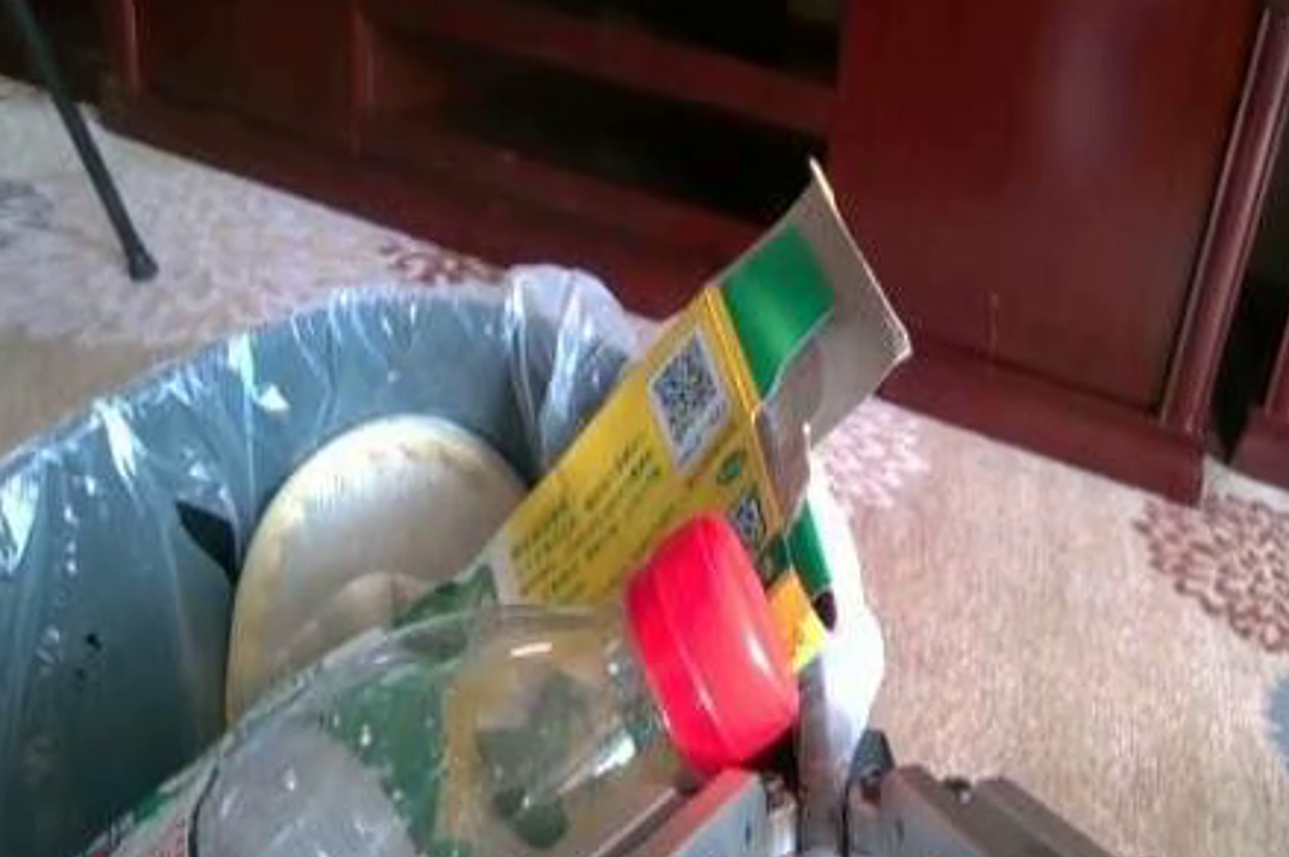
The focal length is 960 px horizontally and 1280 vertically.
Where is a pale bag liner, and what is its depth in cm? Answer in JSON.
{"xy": [80, 576], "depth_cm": 23.1}
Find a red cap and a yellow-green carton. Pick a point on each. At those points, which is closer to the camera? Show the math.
Red cap: pixel (709, 638), depth: about 15.9 cm
Yellow-green carton: pixel (679, 415), depth: about 22.2 cm
Comparison: 15.9 < 22.2
Closer: red cap
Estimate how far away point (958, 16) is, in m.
1.113
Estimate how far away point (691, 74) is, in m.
1.239
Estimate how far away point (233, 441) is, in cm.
25.6
